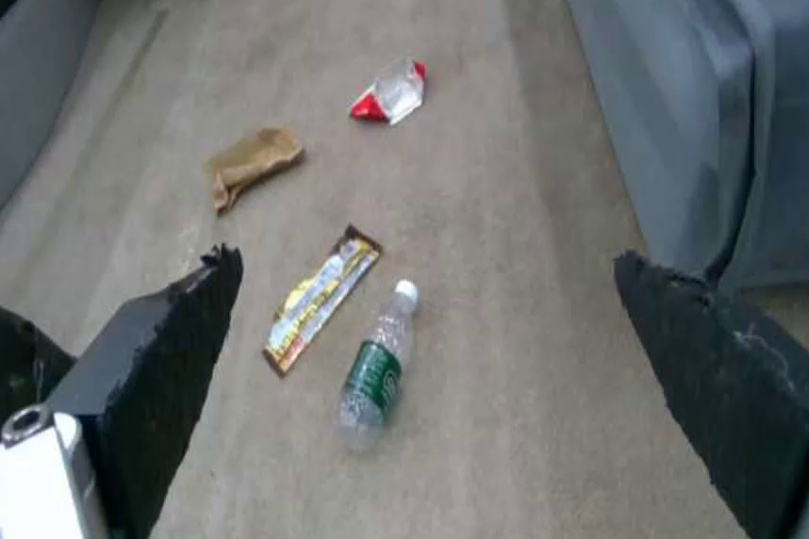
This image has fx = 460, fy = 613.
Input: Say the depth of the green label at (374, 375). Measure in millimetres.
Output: 540 millimetres.
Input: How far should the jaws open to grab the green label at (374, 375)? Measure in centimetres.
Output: 6.0 centimetres.
